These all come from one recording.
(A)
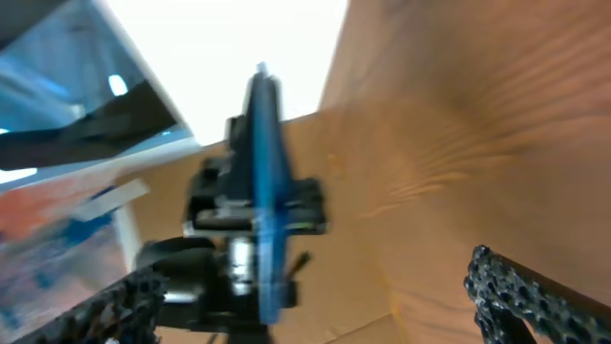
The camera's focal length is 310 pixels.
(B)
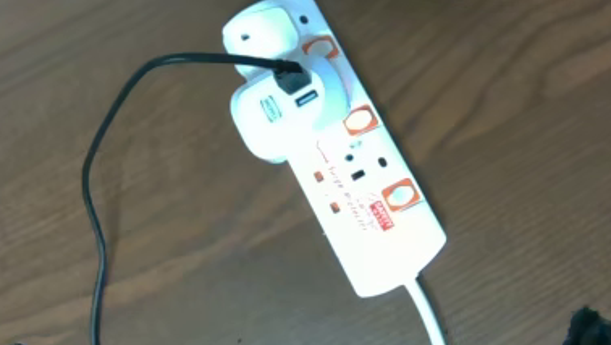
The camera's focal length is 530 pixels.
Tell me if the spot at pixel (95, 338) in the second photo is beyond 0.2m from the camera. yes
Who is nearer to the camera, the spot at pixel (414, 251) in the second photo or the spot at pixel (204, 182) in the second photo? the spot at pixel (414, 251) in the second photo
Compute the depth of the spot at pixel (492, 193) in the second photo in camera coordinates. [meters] 0.34m
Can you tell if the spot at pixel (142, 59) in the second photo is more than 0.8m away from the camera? no
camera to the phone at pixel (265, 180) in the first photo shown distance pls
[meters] 0.19m
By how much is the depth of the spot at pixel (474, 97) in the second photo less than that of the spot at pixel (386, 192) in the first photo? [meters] 0.28m
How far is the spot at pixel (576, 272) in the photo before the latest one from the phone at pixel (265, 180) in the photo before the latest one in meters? 0.30m
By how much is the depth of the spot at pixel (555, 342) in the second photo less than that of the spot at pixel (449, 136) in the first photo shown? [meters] 0.06m
